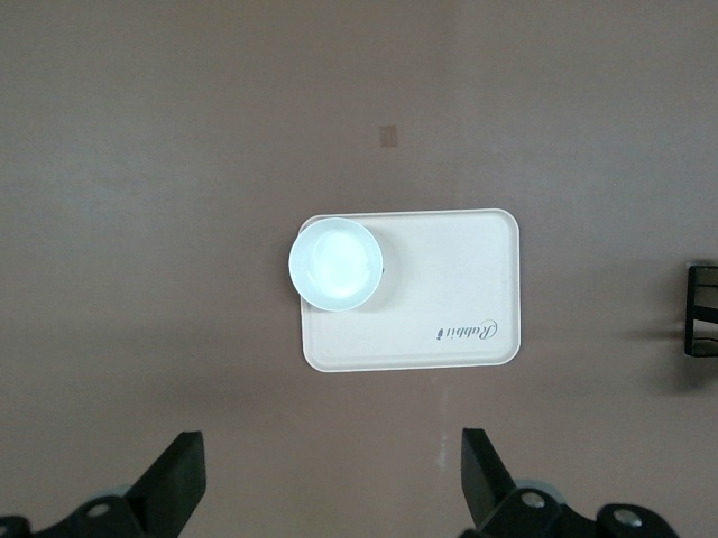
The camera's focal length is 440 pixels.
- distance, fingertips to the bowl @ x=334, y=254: 17.0 in
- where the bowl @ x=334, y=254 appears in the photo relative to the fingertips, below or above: above
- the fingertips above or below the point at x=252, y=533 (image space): above
